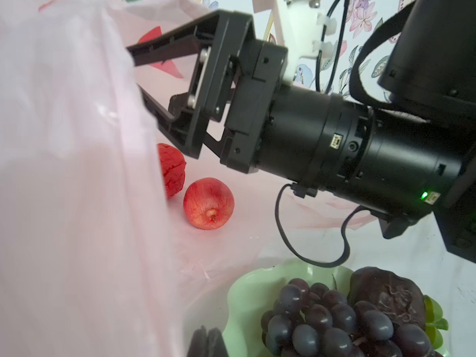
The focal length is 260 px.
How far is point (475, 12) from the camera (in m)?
0.104
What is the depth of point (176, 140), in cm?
13.7
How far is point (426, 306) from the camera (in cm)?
20.6
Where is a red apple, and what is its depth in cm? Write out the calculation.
Pixel: (208, 203)
Edge pixels: (182, 204), (234, 204)
Apparent size = 234 - 182 = 52 px
Real size ≈ 6.1 cm
Distance = focal length · real size / apparent size = 260 · 6.1 / 52 = 30.5 cm
